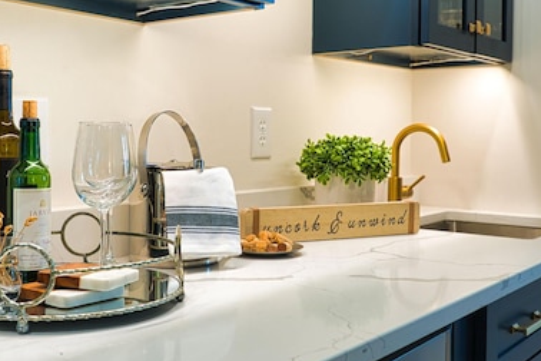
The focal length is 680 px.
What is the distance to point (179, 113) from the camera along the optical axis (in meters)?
1.52

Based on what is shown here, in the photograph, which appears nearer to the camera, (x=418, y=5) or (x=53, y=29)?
(x=53, y=29)

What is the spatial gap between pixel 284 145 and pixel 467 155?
777mm

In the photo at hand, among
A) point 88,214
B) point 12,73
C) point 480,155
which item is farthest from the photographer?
point 480,155

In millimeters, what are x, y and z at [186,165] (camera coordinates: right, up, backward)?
(-166, 30, -1338)

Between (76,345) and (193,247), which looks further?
(193,247)

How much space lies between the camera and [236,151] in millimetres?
1693

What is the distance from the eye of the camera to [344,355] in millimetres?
804

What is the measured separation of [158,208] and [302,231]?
413 mm

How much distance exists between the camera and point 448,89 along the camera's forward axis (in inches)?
92.3

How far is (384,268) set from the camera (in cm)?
131

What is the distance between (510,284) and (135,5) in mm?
866

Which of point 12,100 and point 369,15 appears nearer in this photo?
point 12,100

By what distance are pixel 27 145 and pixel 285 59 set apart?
98 centimetres

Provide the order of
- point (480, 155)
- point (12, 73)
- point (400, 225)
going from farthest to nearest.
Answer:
1. point (480, 155)
2. point (400, 225)
3. point (12, 73)

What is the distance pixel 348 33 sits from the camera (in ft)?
6.19

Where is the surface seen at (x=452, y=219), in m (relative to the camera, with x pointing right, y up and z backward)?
(0.60, -0.13, -2.30)

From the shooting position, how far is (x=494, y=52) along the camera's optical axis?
82.9 inches

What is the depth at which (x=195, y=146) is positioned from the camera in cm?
136

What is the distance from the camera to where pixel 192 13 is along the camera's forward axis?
1316 millimetres

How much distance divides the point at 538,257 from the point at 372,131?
880 mm

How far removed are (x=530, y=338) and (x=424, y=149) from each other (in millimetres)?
1092

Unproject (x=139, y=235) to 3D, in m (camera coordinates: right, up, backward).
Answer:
(-0.24, -0.10, -1.21)
